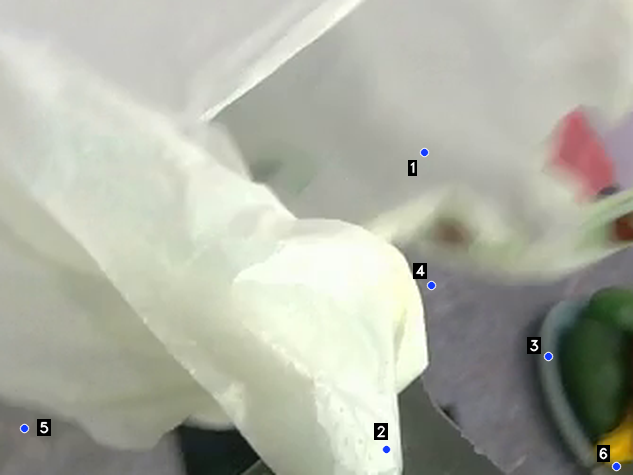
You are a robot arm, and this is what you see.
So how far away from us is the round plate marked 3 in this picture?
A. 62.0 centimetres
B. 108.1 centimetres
A

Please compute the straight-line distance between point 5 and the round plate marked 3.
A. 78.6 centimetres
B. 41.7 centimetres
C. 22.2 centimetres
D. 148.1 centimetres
B

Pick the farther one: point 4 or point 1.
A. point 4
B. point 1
A

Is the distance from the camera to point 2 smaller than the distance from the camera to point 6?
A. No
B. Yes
B

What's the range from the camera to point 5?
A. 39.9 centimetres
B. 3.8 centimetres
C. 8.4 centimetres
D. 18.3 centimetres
A

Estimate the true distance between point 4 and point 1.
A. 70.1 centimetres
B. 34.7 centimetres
B

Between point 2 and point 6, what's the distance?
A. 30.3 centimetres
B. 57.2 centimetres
B

